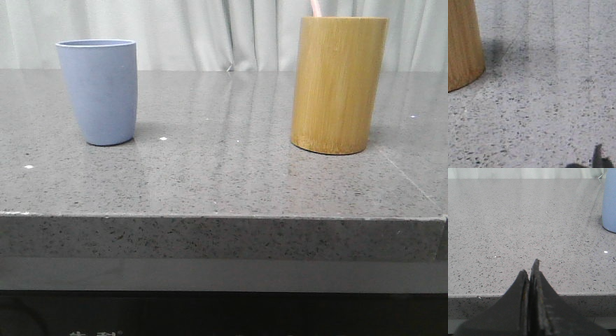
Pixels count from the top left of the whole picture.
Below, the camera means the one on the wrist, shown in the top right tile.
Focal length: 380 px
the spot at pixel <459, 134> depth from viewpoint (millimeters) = 252
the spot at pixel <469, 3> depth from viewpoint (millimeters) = 292
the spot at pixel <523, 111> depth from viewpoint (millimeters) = 268
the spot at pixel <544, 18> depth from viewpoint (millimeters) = 434
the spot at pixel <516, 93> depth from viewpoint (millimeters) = 291
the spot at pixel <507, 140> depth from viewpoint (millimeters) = 241
